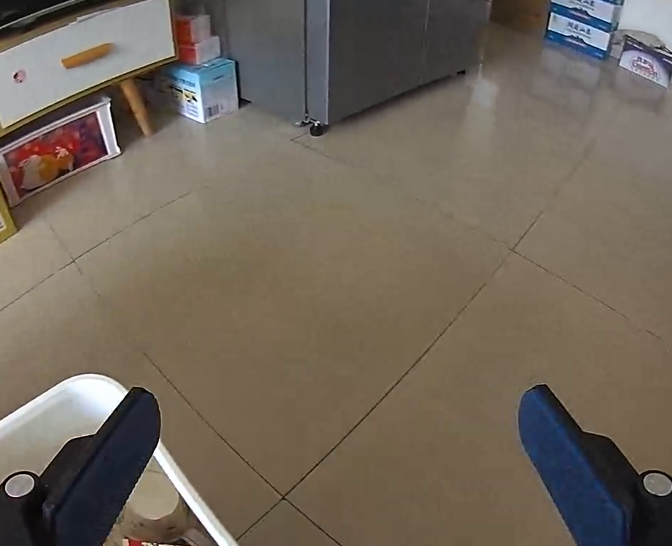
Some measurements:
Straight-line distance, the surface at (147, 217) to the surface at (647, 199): 122cm.
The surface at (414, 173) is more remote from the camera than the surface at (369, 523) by 52cm.
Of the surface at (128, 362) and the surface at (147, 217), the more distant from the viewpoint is the surface at (147, 217).
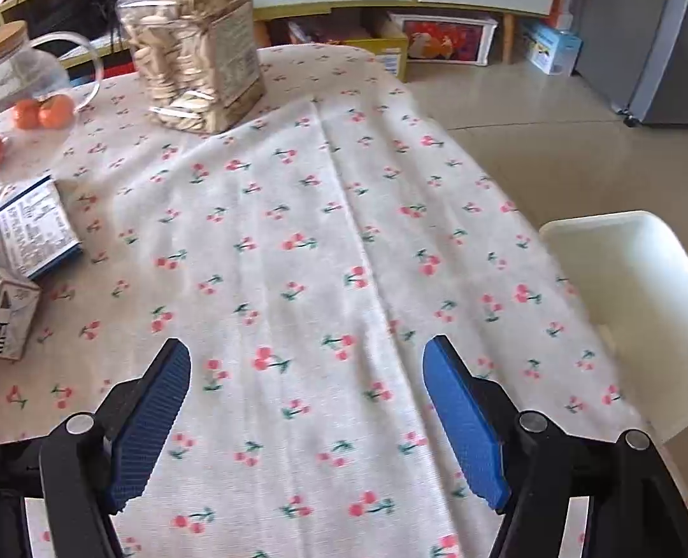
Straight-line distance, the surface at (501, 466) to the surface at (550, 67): 140cm.
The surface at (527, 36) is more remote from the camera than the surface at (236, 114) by 77cm.
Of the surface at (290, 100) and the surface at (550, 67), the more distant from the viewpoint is the surface at (550, 67).
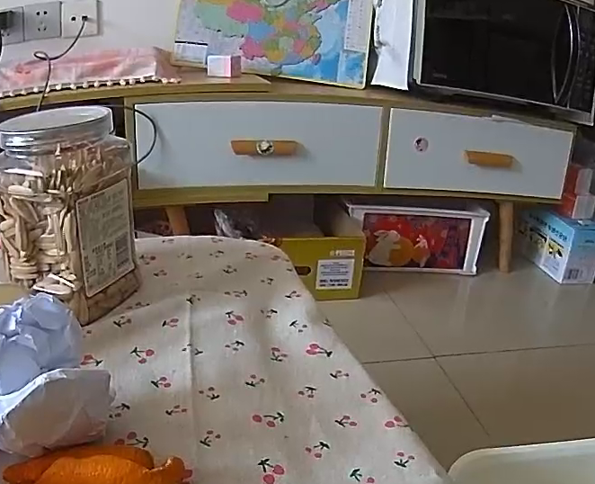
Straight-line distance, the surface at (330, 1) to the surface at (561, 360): 89cm.
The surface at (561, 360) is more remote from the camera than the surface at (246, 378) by 64cm.
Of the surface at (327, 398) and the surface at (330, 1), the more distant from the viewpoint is the surface at (330, 1).
